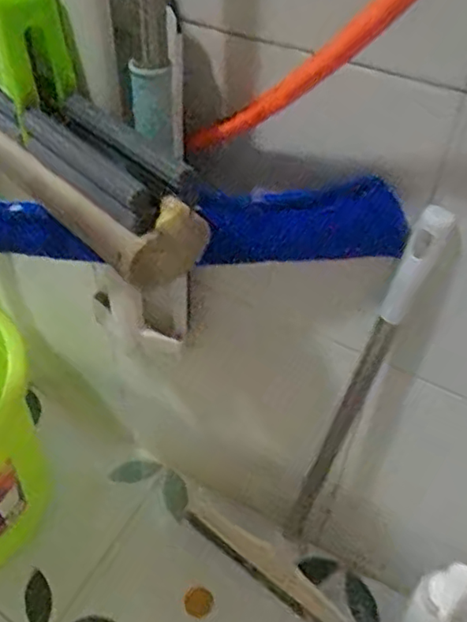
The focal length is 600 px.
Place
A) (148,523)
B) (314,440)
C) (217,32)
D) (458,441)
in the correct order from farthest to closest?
1. (148,523)
2. (314,440)
3. (458,441)
4. (217,32)

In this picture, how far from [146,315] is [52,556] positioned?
47.2 cm

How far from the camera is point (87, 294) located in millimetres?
745

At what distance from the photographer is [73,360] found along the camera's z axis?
33.00 inches

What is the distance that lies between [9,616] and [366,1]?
82.9 centimetres

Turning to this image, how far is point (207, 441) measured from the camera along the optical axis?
0.786m

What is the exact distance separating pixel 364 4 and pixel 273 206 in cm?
19.0

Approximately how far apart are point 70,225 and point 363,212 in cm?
19.7

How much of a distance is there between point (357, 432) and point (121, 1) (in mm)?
473

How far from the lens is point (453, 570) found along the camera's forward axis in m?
0.572

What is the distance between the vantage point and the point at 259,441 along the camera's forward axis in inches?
29.23

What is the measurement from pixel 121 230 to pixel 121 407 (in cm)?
53.0

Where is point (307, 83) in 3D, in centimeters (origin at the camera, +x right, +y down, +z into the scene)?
(4.5, -13.8, 36.7)

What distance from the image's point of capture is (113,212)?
36.1 centimetres

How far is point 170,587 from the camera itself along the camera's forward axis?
81.6 cm

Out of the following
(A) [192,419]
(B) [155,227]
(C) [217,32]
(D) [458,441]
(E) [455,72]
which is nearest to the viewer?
(E) [455,72]

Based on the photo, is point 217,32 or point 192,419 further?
point 192,419

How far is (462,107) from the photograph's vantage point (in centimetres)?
36.0

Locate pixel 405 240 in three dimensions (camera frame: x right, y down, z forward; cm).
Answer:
(11.4, -4.6, 39.9)

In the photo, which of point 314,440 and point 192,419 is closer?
point 314,440

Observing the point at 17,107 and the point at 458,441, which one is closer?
the point at 17,107

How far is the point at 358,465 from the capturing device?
0.672 meters

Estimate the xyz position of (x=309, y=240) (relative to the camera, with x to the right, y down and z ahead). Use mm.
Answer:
(54, -50, 426)
